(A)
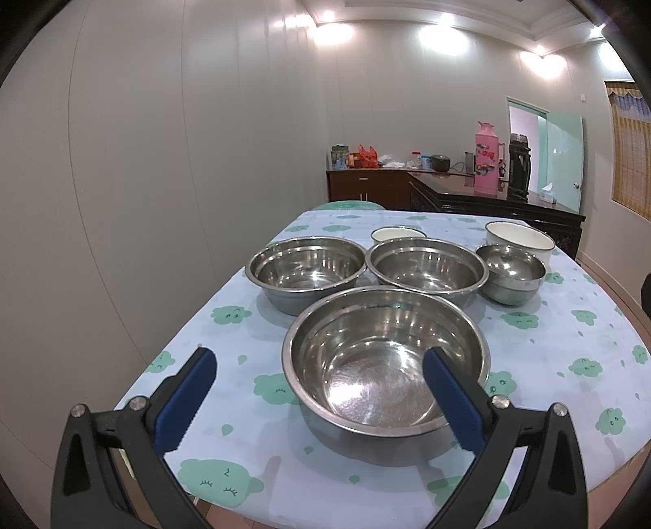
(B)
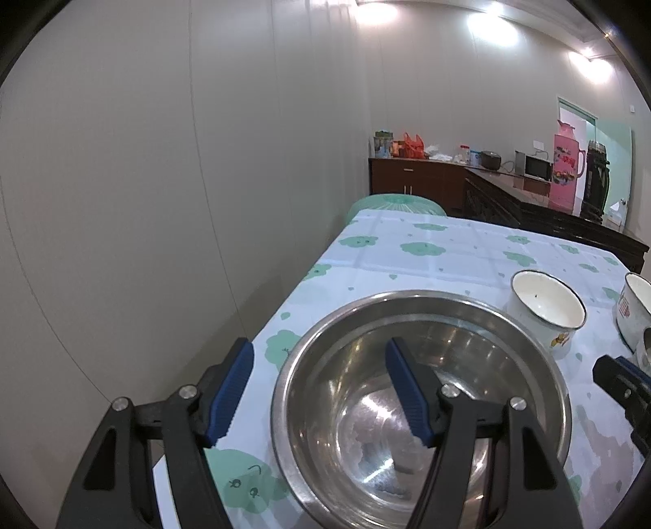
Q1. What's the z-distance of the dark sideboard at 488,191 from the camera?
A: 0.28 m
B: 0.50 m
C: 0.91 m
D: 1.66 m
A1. C

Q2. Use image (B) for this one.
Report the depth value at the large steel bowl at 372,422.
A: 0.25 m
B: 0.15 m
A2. B

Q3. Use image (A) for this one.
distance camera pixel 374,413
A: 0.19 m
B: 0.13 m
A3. A

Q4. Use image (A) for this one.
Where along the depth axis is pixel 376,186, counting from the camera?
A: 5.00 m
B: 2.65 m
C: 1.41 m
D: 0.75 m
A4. B

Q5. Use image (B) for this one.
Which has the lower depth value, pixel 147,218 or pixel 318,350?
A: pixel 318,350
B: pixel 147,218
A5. A

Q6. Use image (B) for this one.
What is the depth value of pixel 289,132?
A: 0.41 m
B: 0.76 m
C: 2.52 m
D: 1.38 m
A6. B

